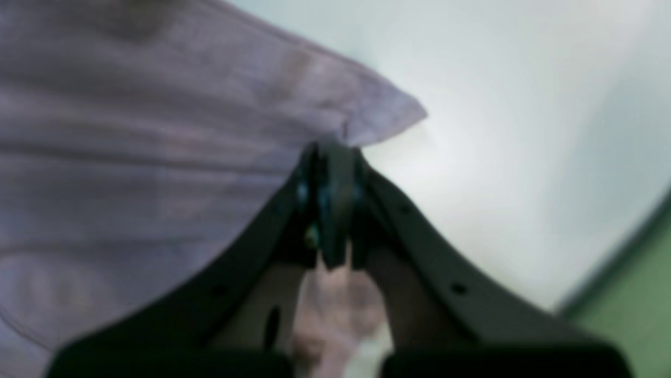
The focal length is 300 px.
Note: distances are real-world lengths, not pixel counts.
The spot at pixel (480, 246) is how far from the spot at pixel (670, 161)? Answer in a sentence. Measured point to point, the spot at pixel (670, 161) and the spot at pixel (480, 246) are 0.113 m apart.
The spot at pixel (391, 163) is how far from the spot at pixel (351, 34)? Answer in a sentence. Measured point to point, the spot at pixel (351, 34) and the spot at pixel (391, 163) are 0.051 m apart.
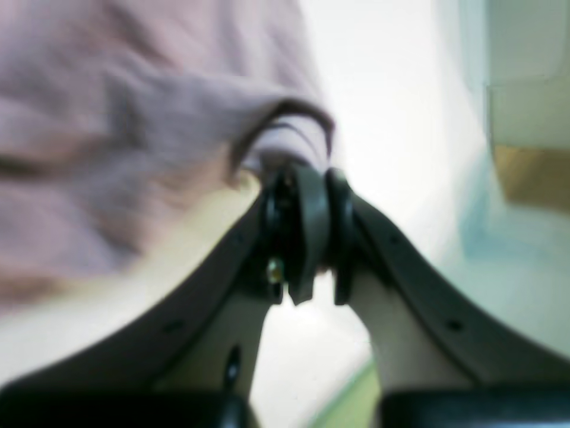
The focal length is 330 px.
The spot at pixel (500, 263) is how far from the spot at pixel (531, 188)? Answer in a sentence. Measured point to point, the spot at pixel (531, 188) and the spot at pixel (500, 263) are 0.202 m apart.
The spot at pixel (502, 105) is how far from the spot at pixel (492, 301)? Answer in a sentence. Measured point to point, the spot at pixel (492, 301) and the spot at pixel (502, 105) are 0.297 m apart.
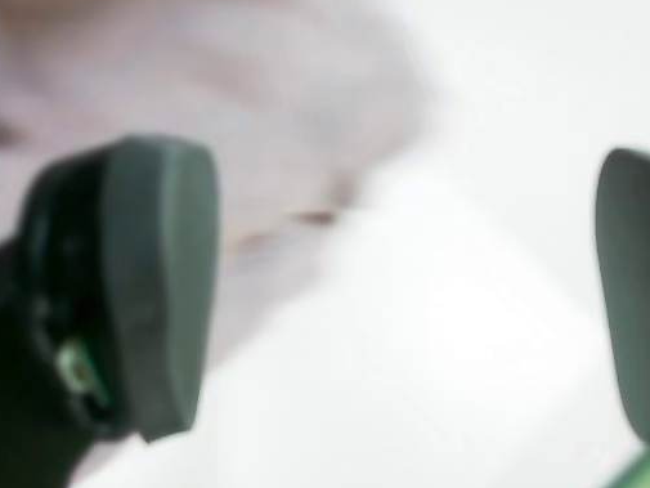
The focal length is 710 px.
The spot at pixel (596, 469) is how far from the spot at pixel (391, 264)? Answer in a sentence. Measured point to point, the spot at pixel (391, 264) and the spot at pixel (596, 469) are 0.242 m apart.
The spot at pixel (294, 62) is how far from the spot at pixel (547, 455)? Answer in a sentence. Measured point to point, the spot at pixel (547, 455) and the spot at pixel (294, 62) are 0.270 m apart.
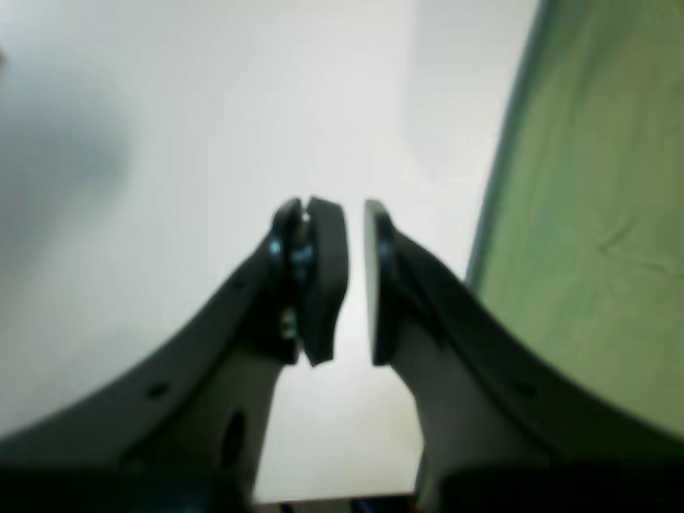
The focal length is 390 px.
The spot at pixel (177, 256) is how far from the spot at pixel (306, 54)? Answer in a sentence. Measured point to point, the spot at pixel (306, 54) and the spot at pixel (177, 256) are 0.125 m apart.
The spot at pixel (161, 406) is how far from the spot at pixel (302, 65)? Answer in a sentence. Measured point to point, the spot at pixel (302, 65) and the spot at pixel (161, 406) are 0.197 m apart.
